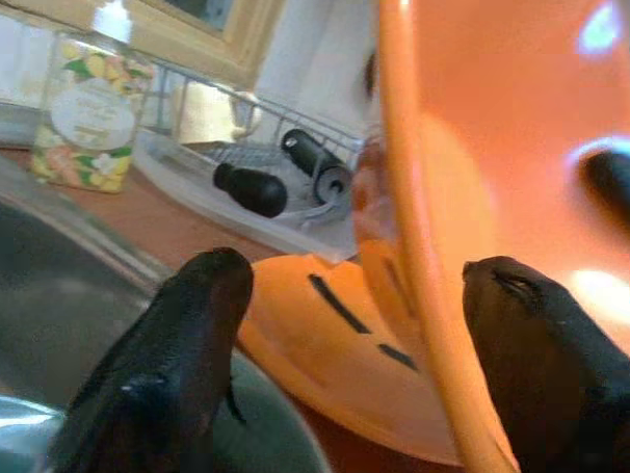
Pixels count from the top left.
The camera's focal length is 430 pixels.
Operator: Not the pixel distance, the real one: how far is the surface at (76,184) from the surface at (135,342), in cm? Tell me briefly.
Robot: Close to 35.5 cm.
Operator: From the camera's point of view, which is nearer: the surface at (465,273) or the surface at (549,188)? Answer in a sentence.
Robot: I'd say the surface at (465,273).
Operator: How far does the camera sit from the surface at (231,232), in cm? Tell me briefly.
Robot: About 42.1 cm from the camera.
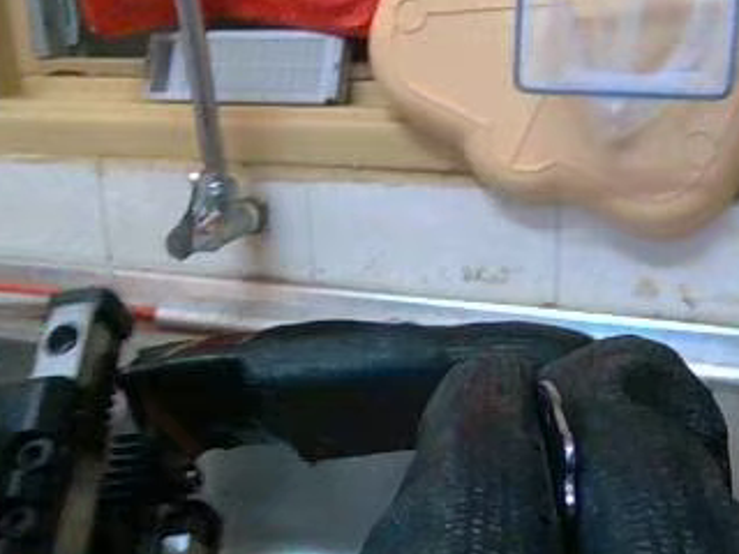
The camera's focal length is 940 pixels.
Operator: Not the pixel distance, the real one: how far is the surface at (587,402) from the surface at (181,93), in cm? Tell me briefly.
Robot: Close to 71.0 cm.
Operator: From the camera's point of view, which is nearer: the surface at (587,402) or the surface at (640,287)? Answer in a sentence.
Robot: I'd say the surface at (587,402).
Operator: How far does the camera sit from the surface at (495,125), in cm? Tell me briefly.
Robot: About 60.7 cm from the camera.
